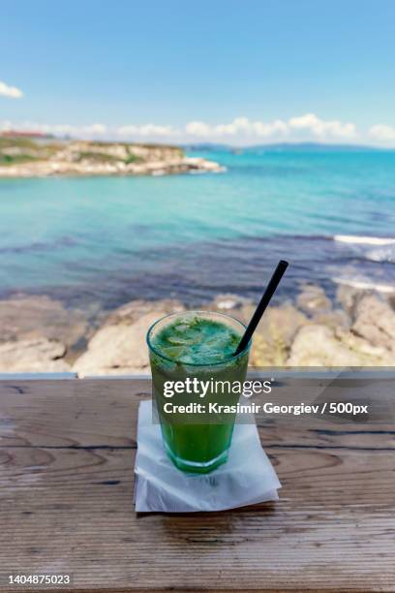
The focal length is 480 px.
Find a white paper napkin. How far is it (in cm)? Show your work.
Pixel: (200, 488)
Edge pixels: (135, 469), (278, 479)
Size in pixels = √((278 - 135)² + (479 - 469)²) = 143 px
Real size ≈ 11.5 cm
Depth = focal length × real size / size in pixels = 480 × 11.5 / 143 = 38.6 cm
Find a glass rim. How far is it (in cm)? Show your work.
Pixel: (195, 363)
Edge pixels: (145, 336), (251, 342)
Size in pixels = √((251 - 145)² + (342 - 336)²) = 106 px
Real size ≈ 8.5 cm
Depth = focal length × real size / size in pixels = 480 × 8.5 / 106 = 38.5 cm
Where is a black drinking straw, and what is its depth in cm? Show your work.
Pixel: (262, 304)
Edge pixels: (236, 355), (285, 261)
Size in pixels = √((285 - 236)² + (355 - 261)²) = 106 px
Real size ≈ 7.7 cm
Depth = focal length × real size / size in pixels = 480 × 7.7 / 106 = 34.9 cm
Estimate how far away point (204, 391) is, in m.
0.381
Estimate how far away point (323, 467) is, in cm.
40.0
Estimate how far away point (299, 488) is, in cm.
38.0
